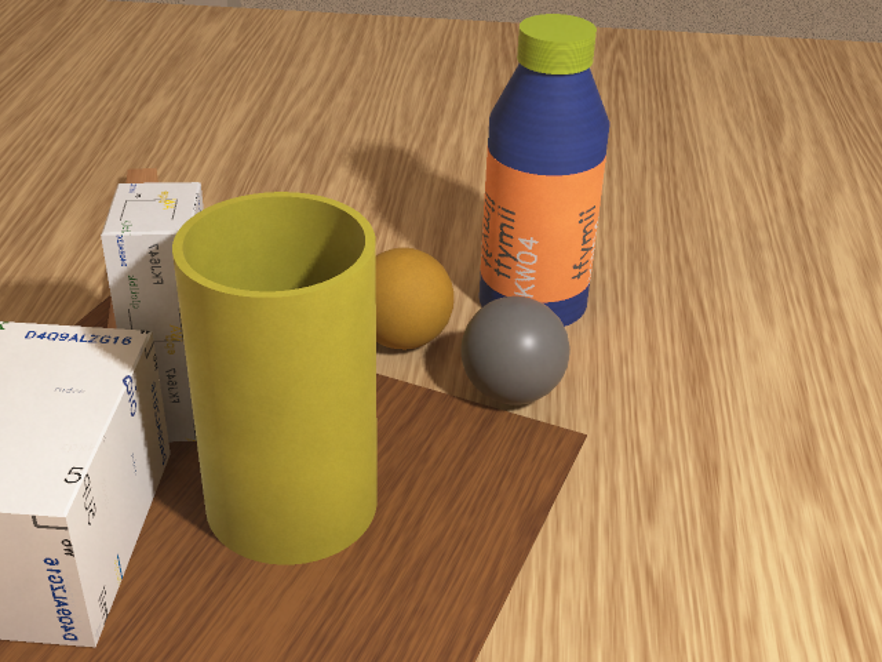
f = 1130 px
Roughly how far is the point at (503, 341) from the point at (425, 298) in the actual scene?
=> Approx. 4.6 cm
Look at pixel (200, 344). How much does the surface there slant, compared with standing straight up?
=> Approx. 0 deg
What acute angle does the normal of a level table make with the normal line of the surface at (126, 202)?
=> Approx. 0 deg
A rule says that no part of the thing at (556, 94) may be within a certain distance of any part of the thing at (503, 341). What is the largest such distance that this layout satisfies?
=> Approx. 2.5 cm
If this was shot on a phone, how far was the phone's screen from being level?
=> Approx. 54 deg
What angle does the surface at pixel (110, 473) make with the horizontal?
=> Approx. 90 deg
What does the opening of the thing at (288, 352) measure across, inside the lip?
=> Approx. 5.5 cm
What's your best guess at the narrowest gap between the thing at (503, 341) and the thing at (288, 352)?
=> Approx. 5.3 cm
